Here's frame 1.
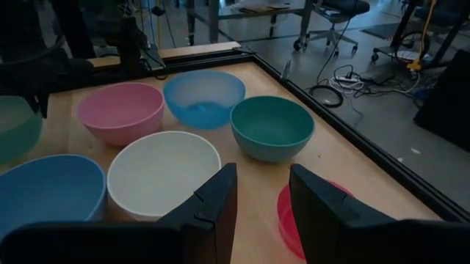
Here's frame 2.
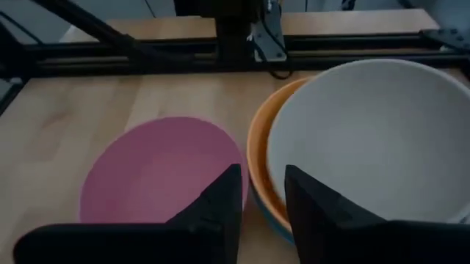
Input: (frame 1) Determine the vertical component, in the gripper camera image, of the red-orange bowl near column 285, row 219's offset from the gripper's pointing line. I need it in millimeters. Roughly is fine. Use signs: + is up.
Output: -186
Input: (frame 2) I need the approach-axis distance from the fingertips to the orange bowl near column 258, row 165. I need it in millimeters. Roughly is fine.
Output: 84
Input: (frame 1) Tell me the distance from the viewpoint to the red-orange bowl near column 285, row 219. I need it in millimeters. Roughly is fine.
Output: 349
